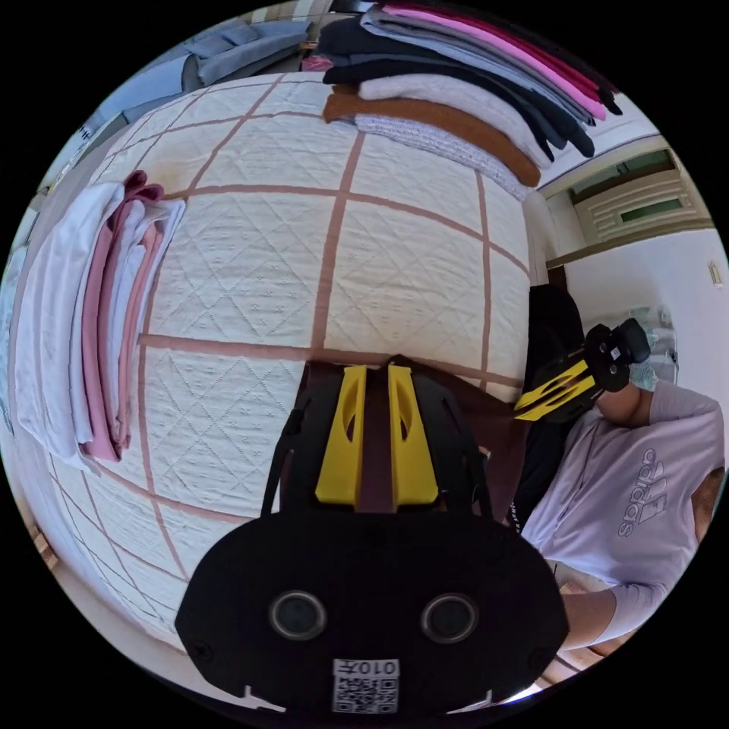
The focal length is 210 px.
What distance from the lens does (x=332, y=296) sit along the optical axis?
0.702 feet

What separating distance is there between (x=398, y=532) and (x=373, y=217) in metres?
0.288

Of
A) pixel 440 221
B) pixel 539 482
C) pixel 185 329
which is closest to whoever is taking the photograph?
pixel 185 329

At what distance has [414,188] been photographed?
229 millimetres

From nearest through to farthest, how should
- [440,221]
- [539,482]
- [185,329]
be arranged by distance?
[185,329], [440,221], [539,482]

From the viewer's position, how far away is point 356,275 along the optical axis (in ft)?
0.717

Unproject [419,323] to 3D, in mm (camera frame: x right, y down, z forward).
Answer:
(58, -56, 236)

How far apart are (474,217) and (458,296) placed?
0.150 m

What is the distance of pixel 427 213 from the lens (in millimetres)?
234

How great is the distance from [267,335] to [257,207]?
162mm

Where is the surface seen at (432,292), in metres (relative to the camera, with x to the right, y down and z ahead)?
(0.077, -0.096, 0.238)

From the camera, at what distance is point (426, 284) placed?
236 mm

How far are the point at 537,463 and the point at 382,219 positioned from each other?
1.943 ft

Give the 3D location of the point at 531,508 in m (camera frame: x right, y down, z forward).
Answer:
(0.438, 0.362, 0.398)

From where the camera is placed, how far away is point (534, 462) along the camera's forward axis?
0.398 meters

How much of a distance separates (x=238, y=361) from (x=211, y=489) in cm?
15.7

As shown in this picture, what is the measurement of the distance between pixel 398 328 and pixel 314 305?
0.304 ft

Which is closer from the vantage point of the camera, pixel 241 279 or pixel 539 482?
pixel 241 279

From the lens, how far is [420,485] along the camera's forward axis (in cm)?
6.4

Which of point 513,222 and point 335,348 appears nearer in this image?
point 335,348

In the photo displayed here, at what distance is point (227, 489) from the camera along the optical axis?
19.3 centimetres

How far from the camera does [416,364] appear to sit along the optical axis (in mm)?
232
